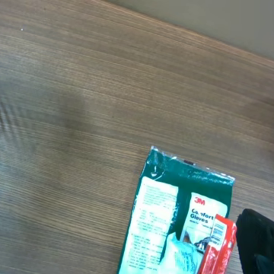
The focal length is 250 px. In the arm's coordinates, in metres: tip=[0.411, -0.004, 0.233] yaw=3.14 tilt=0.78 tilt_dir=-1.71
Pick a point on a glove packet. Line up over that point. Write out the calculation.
Glove packet: at (180, 217)
Going straight down, the gripper lands at: (82, 220)
Gap right in the picture ≈ 0.129 m
Gap up in the picture ≈ 0.004 m
Picture right, in the arm's axes = (cos(yaw), sin(yaw)) = (cos(3.14), sin(3.14)) = (-1.000, 0.002)
Picture up, in the arm's axes = (-sin(yaw), cos(yaw)) = (-0.002, -1.000)
Move = gap right × picture right + gap up × picture up = 0.129 × (-1.000, 0.002) + 0.004 × (-0.002, -1.000) = (-0.129, -0.004) m
New position = tip + move = (0.411, -0.004) + (-0.129, -0.004) = (0.282, -0.008) m
Distance to move = √((-0.129)² + (-0.004)²) = 0.129 m
Lined up already (within 0.02 m)? 0.129 ≥ 0.02, so no
